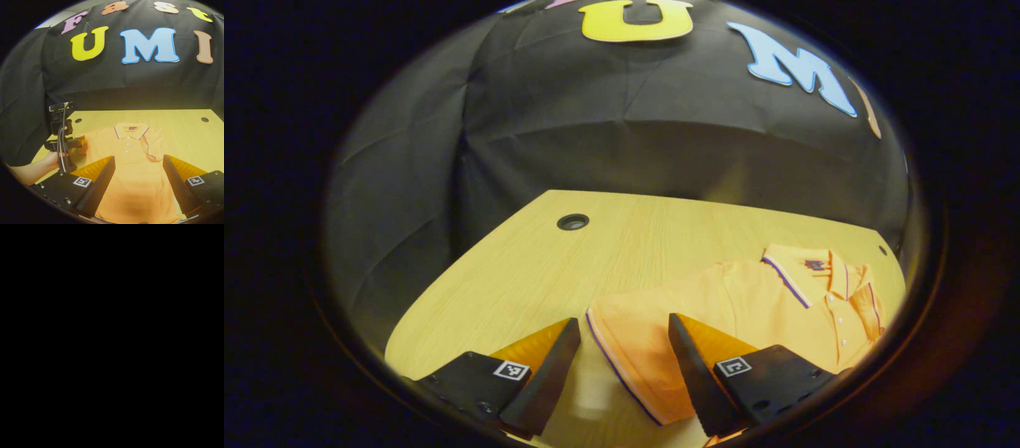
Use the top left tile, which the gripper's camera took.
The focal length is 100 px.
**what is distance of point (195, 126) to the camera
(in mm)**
379 millimeters

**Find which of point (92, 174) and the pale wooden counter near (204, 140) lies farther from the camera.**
The pale wooden counter near (204, 140)

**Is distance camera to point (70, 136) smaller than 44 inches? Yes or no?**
Yes

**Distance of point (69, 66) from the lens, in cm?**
66.5 centimeters

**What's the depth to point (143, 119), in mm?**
551 millimeters

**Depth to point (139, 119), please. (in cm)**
55.4 centimeters

